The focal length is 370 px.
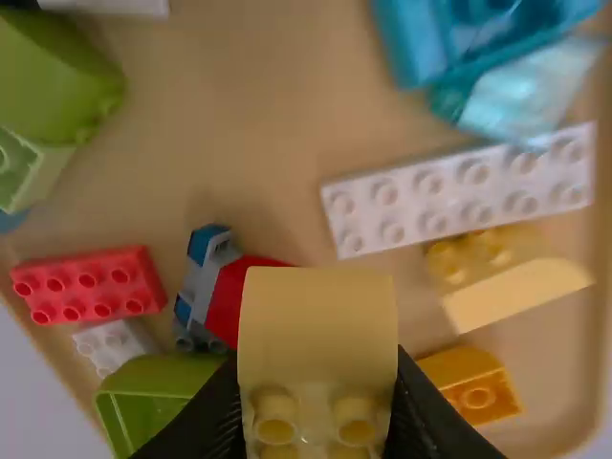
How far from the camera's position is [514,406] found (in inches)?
6.97

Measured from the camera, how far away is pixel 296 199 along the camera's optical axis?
0.160 metres

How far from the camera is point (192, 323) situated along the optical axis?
17.1 centimetres

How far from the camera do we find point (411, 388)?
0.069 m

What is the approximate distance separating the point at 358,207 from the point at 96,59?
112mm

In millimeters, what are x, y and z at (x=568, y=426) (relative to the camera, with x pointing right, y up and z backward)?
(141, -107, -205)

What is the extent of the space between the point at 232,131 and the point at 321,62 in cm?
4.3

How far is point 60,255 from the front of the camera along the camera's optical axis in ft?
0.586

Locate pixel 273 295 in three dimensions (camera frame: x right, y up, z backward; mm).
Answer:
(-9, -14, -82)

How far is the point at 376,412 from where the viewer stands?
0.253 feet

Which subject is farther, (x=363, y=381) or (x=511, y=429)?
(x=511, y=429)

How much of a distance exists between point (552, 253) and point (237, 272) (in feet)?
0.396

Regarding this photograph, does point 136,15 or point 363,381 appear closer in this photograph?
point 363,381

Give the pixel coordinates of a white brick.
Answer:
[459, 192]

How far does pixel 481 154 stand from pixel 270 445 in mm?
119

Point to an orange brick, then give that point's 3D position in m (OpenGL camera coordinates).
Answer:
(474, 384), at (0.075, -0.071, -0.173)

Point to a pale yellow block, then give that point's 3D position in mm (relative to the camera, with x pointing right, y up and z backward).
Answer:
(316, 331), at (1, -20, -77)

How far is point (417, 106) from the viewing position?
0.141 meters

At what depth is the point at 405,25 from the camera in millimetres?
113

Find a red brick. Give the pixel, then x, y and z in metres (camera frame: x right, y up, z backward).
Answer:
[90, 286], at (-0.104, -0.025, -0.172)

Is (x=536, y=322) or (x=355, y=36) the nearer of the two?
(x=355, y=36)
